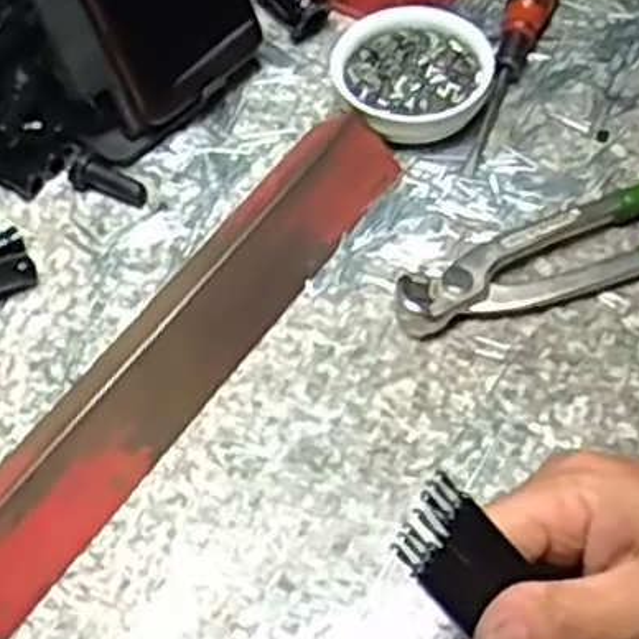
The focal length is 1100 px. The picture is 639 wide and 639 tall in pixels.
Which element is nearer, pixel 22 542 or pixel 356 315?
pixel 22 542

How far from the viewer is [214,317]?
444 millimetres

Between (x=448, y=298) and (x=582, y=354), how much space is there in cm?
5.8

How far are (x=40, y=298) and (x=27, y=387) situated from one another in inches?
1.70

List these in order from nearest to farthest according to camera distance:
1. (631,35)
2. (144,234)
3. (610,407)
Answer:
(610,407) → (144,234) → (631,35)

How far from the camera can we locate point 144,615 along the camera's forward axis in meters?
0.396

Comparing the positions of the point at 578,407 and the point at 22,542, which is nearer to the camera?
the point at 22,542

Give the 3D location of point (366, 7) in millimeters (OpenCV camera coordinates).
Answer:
(24, -158, 549)

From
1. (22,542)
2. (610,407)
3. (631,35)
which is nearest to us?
(22,542)

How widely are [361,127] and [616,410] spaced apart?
0.164 meters

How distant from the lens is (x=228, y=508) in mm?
419

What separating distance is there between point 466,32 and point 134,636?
1.007 ft

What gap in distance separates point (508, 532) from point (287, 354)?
0.471 ft

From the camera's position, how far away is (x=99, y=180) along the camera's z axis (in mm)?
500

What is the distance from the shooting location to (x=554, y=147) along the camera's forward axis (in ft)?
1.671

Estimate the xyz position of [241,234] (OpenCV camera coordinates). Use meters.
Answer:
(-0.033, -0.036, 0.465)

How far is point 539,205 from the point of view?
0.489 metres

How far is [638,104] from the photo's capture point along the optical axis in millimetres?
522

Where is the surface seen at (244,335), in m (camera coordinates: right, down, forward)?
(-0.031, 0.006, 0.452)

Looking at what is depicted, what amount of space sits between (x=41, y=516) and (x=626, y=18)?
0.372 m

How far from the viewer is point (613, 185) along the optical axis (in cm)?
49.4

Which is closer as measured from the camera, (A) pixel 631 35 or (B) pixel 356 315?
(B) pixel 356 315

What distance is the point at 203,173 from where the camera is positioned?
0.507m
